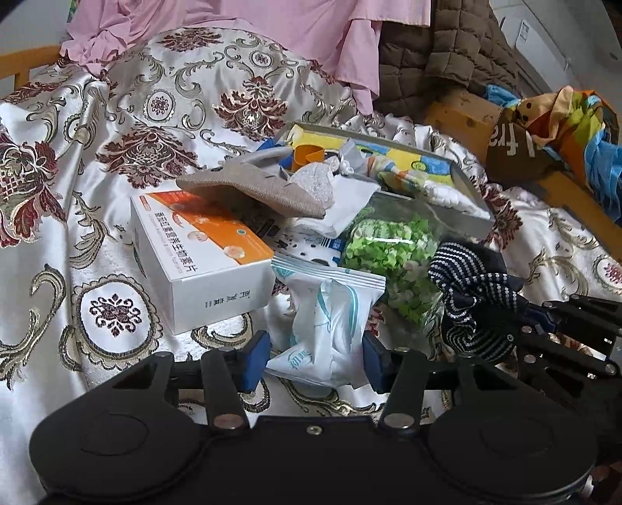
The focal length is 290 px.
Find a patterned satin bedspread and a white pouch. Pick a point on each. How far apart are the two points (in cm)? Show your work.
Patterned satin bedspread: pixel (191, 99), depth: about 46.1 cm
White pouch: pixel (333, 300), depth: about 15.0 cm
Difference in the image plane: about 42.7 cm
Depth difference = 46.1 - 15.0 = 31.1 cm
Straight-line distance = sqrt(difference in the image plane^2 + depth difference^2) = sqrt(42.7^2 + 31.1^2) = 52.8 cm
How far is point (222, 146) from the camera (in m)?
0.457
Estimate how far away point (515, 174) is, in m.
0.495
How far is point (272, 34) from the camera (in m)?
0.767
